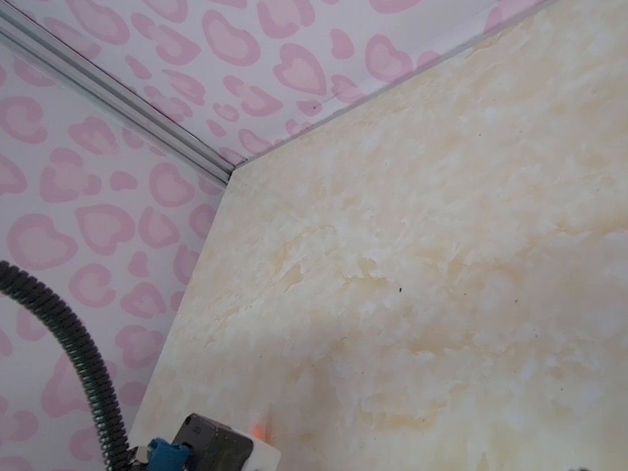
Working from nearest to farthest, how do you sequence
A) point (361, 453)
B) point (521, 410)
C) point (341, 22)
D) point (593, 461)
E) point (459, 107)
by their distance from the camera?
point (593, 461)
point (521, 410)
point (361, 453)
point (459, 107)
point (341, 22)

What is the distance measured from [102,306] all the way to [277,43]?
0.440 meters

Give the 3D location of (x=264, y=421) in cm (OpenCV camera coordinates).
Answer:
(-4.2, 16.2, 37.9)

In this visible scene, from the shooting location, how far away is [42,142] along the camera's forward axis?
673 millimetres

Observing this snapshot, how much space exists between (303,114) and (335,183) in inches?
7.59

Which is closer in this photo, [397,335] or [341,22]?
[397,335]

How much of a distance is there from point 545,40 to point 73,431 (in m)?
0.734

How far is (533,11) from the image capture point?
35.6 cm

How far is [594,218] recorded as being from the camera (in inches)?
8.72

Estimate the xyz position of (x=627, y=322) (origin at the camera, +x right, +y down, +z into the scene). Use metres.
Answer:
(0.169, 0.044, 0.181)

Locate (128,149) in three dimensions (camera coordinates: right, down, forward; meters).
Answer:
(-0.281, -0.124, 0.737)

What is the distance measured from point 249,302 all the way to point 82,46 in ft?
1.431

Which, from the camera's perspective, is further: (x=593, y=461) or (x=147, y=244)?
(x=147, y=244)

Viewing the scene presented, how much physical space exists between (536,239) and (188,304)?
0.511 metres

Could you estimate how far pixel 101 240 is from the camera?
0.694 meters

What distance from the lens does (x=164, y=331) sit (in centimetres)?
72.0

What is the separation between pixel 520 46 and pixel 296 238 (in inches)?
11.85

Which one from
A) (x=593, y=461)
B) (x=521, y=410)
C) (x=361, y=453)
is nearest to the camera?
(x=593, y=461)

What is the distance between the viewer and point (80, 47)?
67.9 cm

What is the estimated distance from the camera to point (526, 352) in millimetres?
218

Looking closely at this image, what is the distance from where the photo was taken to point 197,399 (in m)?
0.488

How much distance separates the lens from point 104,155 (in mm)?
716

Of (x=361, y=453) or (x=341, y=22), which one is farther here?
(x=341, y=22)
